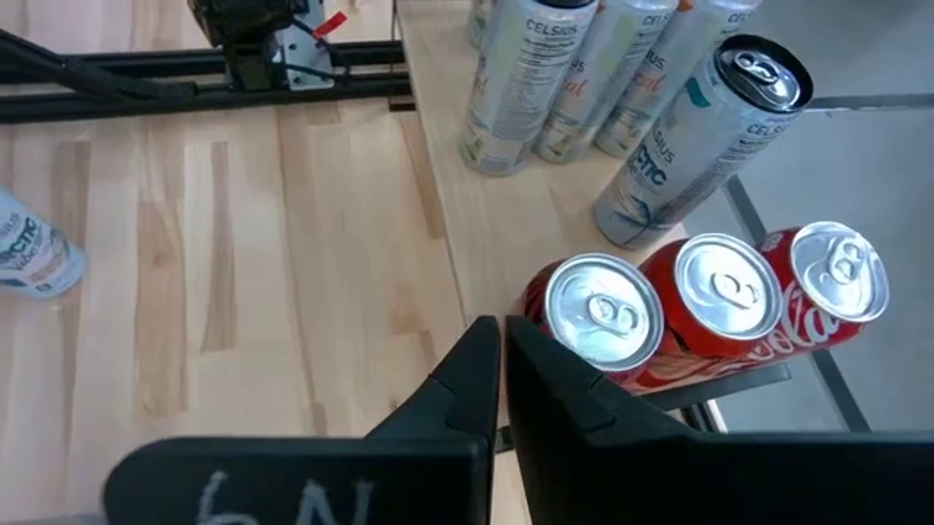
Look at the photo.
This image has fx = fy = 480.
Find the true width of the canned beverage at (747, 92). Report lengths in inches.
2.0 in
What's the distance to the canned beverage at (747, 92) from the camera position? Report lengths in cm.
23.2 cm
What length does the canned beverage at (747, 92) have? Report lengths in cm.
15.6 cm
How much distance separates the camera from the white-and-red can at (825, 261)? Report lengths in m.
0.232 m
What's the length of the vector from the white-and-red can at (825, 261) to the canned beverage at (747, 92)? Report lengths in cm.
9.2 cm
